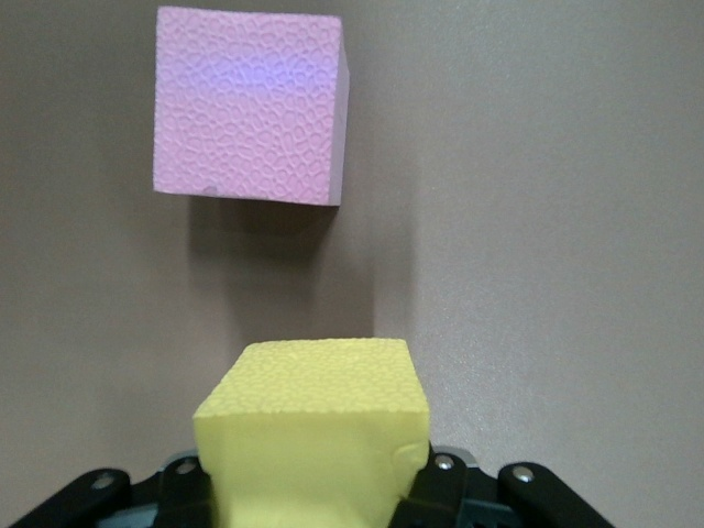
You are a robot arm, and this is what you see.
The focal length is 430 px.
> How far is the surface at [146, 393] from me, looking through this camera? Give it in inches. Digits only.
8.5
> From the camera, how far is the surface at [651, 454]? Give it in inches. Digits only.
8.3
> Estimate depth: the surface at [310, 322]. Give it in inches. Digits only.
8.2
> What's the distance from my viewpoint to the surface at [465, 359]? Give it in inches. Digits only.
8.2
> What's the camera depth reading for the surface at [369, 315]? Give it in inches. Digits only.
8.1
